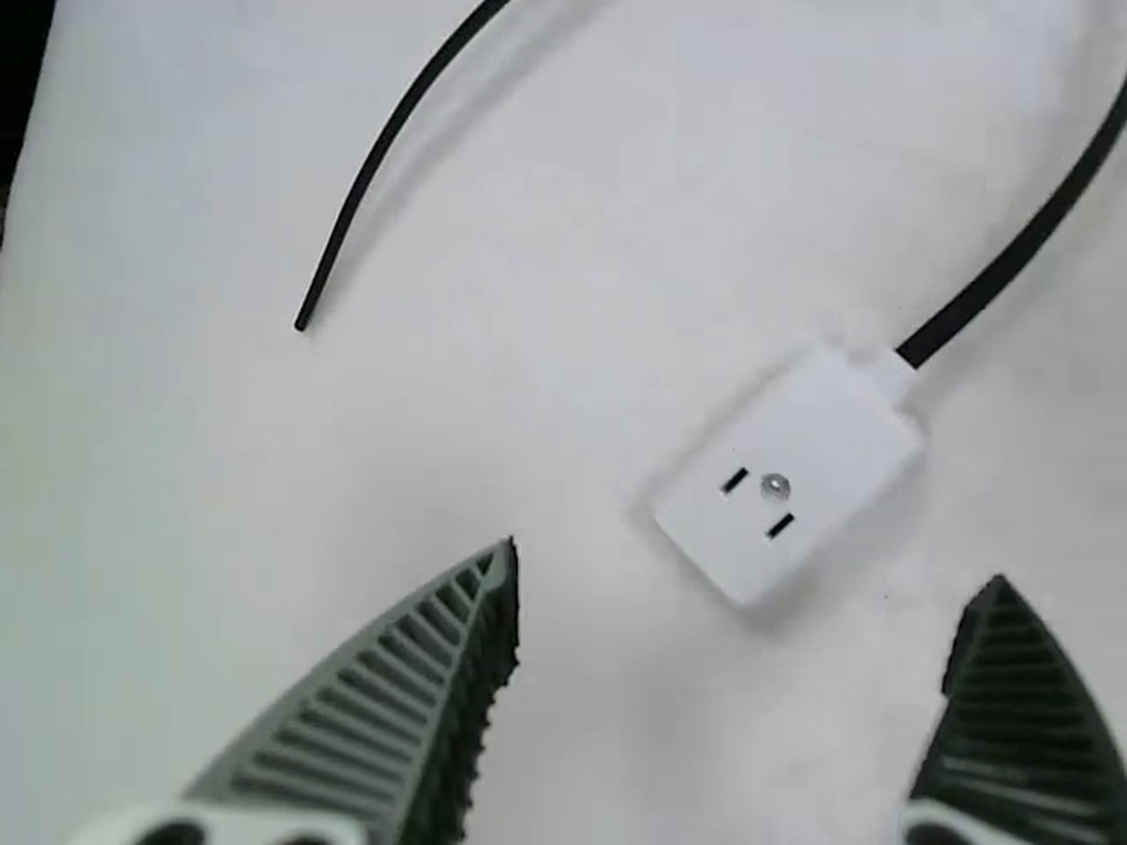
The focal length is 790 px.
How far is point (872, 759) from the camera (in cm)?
17.1
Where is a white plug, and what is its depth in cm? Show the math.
Pixel: (823, 440)
Endpoints: (694, 561), (906, 363)
Size in pixels = sqrt((906 - 694)^2 + (561 - 363)^2) = 290 px
True size: about 5.4 cm
Distance from the camera = focal length * true size / size in pixels = 790 * 5.4 / 290 = 14.7 cm
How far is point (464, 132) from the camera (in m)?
0.185
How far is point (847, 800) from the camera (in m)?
0.175
